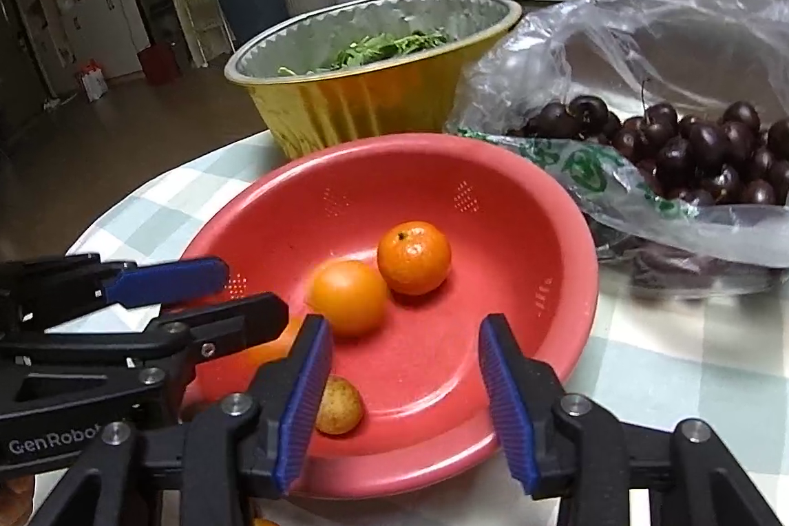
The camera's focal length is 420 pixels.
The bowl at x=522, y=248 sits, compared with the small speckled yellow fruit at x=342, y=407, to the right in the photo.
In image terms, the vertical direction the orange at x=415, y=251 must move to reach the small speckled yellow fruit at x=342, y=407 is down.
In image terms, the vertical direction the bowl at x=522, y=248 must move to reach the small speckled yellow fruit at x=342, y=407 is down.
